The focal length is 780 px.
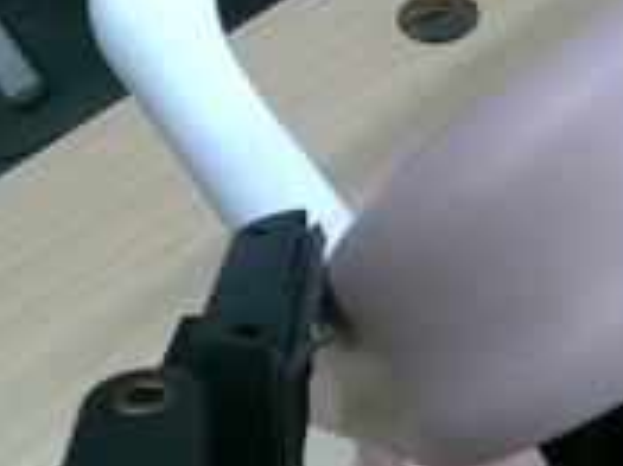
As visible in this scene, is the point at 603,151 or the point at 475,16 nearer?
the point at 603,151

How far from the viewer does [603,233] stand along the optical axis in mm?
68

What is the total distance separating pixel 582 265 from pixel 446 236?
0.041 ft

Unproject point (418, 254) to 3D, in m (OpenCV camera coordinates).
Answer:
(0.010, 0.002, 0.074)

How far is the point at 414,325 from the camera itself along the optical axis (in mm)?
81

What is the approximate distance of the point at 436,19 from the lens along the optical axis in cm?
48.1

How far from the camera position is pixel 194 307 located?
1.260 ft

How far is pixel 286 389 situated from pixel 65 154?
41.2cm

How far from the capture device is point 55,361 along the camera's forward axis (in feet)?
1.251

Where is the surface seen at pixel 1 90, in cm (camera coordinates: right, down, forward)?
(-56.8, -26.2, 145.1)

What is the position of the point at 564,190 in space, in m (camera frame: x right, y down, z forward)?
(0.023, -0.004, 0.068)

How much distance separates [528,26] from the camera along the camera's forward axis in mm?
452

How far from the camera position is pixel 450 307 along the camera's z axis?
7.4 cm

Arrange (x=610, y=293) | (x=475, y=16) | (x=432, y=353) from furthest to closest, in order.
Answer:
(x=475, y=16)
(x=432, y=353)
(x=610, y=293)

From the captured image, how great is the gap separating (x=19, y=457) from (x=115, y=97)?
112.1 cm

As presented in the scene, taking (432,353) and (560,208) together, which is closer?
(560,208)

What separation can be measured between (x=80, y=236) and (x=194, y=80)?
324 mm

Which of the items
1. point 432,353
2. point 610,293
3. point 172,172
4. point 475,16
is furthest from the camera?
point 475,16

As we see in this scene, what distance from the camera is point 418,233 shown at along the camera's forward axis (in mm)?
74

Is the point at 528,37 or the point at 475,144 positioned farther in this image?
the point at 528,37

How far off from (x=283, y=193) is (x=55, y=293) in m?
0.317

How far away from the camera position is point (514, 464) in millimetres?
312

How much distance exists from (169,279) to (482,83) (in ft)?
0.669
